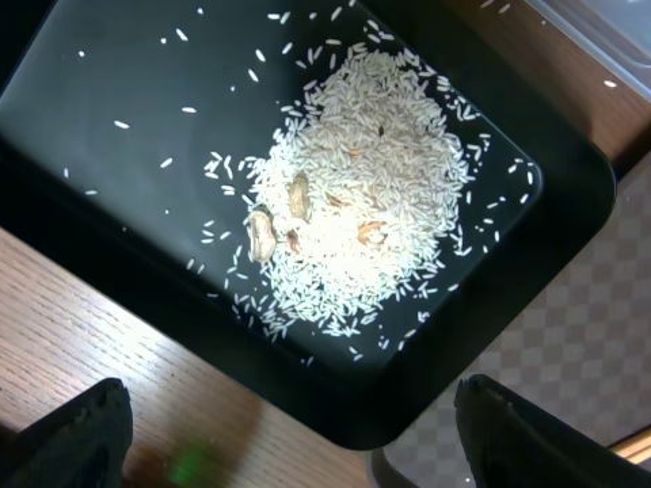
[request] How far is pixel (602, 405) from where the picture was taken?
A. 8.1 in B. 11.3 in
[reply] B
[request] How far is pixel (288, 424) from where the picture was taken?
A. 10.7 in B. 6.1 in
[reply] A
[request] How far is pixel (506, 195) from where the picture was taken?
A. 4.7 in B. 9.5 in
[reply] B
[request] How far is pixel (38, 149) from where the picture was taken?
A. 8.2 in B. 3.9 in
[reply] A
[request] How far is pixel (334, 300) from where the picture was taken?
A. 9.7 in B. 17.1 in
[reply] A
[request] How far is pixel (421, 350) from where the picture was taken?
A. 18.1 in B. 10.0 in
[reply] B
